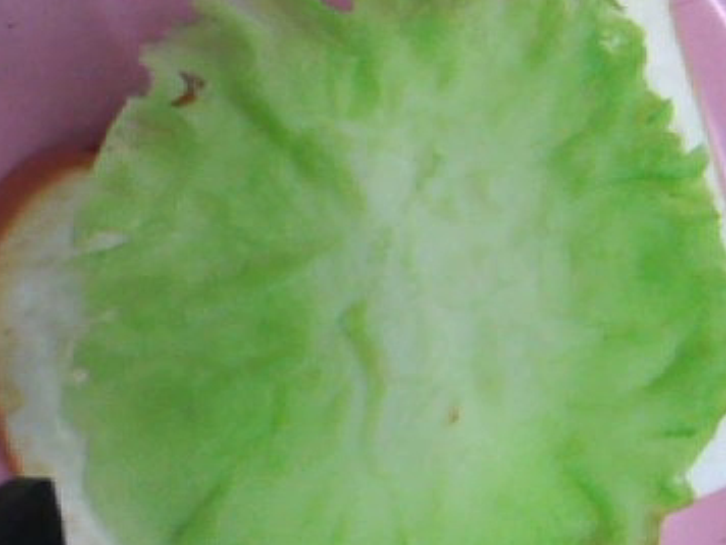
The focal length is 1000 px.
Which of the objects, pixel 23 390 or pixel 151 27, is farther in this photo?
pixel 151 27

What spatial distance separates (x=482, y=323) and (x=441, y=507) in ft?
0.101

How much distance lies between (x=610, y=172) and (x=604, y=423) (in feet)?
0.143

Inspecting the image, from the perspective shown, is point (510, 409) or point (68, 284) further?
point (510, 409)

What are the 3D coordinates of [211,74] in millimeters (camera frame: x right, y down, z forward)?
(-22, -29, 148)

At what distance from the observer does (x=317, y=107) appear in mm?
152

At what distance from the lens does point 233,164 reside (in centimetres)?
14.8

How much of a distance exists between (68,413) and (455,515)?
6.3 centimetres

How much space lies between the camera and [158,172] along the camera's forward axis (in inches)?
5.69

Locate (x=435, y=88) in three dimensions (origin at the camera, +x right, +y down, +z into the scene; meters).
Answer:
(0.011, -0.029, 0.158)

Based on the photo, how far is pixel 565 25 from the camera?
165mm

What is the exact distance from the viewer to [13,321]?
0.145 meters

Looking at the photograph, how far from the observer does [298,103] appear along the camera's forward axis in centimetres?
15.1

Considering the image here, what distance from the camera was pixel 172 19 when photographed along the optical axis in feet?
0.552

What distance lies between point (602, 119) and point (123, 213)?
80 mm

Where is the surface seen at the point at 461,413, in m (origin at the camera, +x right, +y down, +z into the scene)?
(0.016, 0.023, 0.164)

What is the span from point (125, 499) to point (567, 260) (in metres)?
0.080

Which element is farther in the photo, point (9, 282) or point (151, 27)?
point (151, 27)

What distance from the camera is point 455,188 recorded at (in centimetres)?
16.0

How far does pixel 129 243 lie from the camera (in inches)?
5.63
